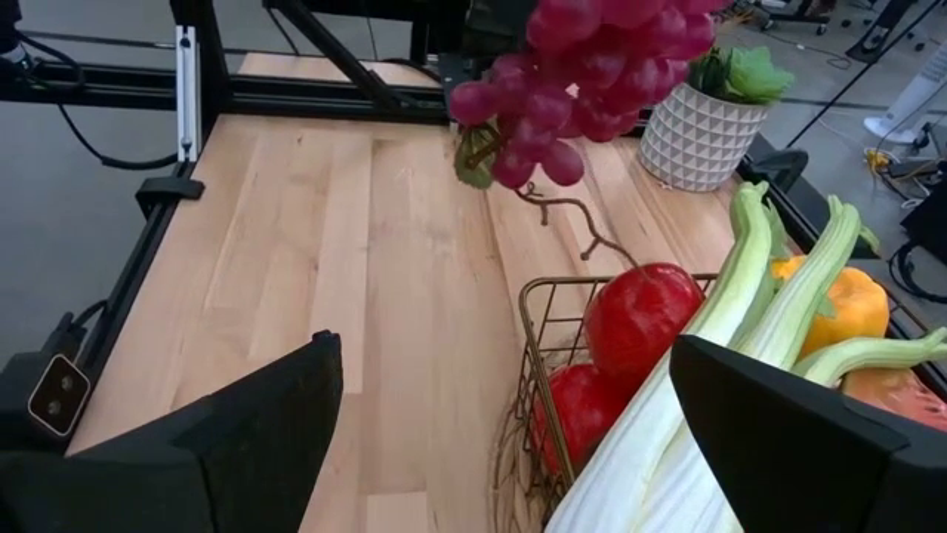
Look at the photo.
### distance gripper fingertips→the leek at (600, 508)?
The straight-line distance between the gripper tips and the leek at (600, 508) is 0.090 m.

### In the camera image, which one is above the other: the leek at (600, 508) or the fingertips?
The fingertips appear above the leek at (600, 508) in the camera image.

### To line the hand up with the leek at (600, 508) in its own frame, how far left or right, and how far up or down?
To center the leek at (600, 508) on the tool axis, the gripper moves 0.034 m right and 0.078 m down.

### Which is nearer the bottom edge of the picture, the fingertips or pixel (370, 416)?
Pixel (370, 416) is nearer the bottom of the picture than the fingertips.

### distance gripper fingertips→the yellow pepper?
The straight-line distance between the gripper tips and the yellow pepper is 0.282 m.

